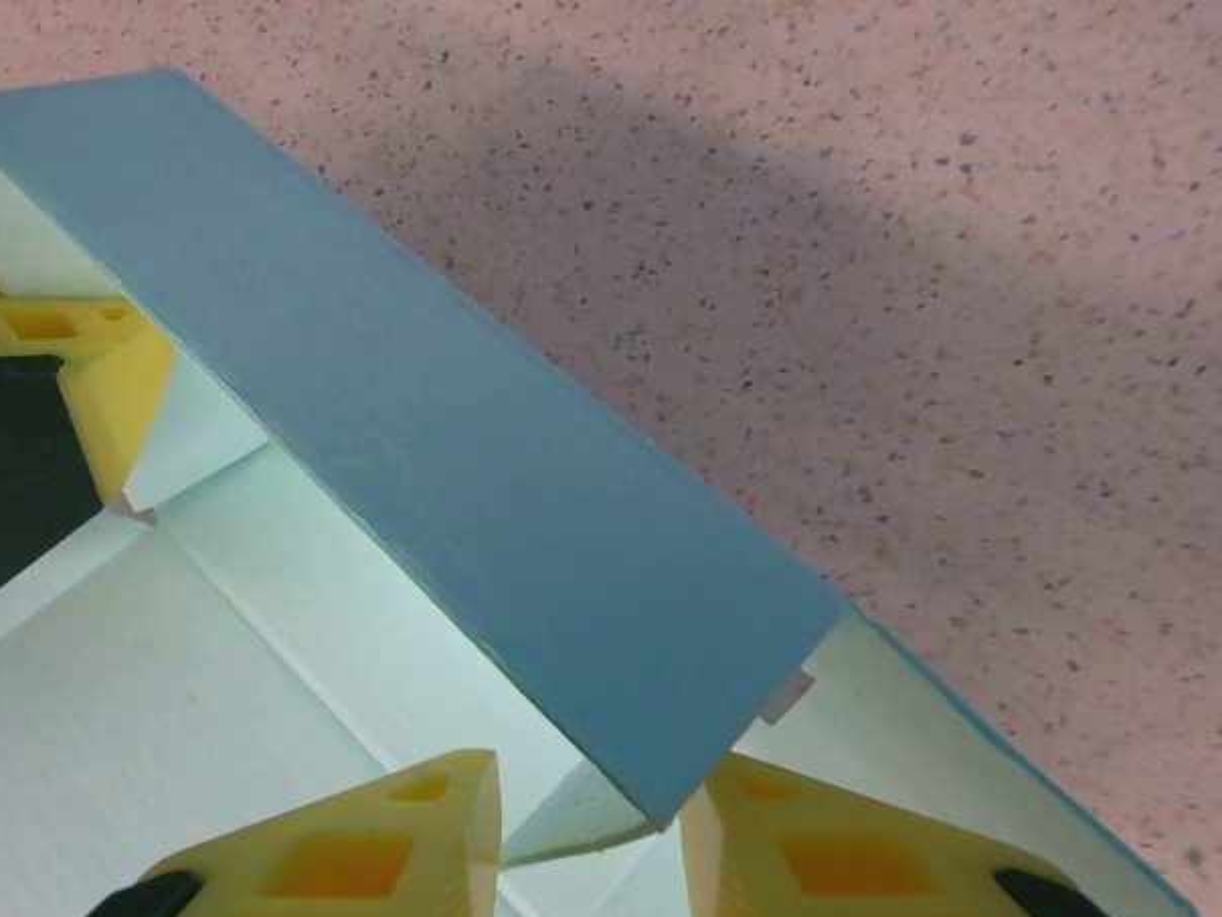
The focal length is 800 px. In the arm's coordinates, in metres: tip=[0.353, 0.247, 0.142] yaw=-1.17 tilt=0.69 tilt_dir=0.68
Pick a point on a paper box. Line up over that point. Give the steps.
Paper box: at (195, 693)
Going straight down, the gripper lands at: (695, 713)
Error right in the picture ~ -0.125 m
Error up in the picture ~ 0.006 m
Picture right, in the arm's axes = (cos(yaw), sin(yaw)) = (cos(-1.17), sin(-1.17)) = (0.390, -0.921)
Picture up, in the arm's axes = (-sin(yaw), cos(yaw)) = (0.921, 0.390)
Move = error right * picture right + error up * picture up = -0.125 * (0.390, -0.921) + 0.006 * (0.921, 0.390) = (-0.043, 0.117) m
Goal = tip + move = (0.353, 0.247) + (-0.043, 0.117) = (0.310, 0.364) m
Length of the move = sqrt((-0.043)**2 + 0.117**2) = 0.125 m
Lined up before the move (within 0.02 m)? 0.125 >= 0.02, so no
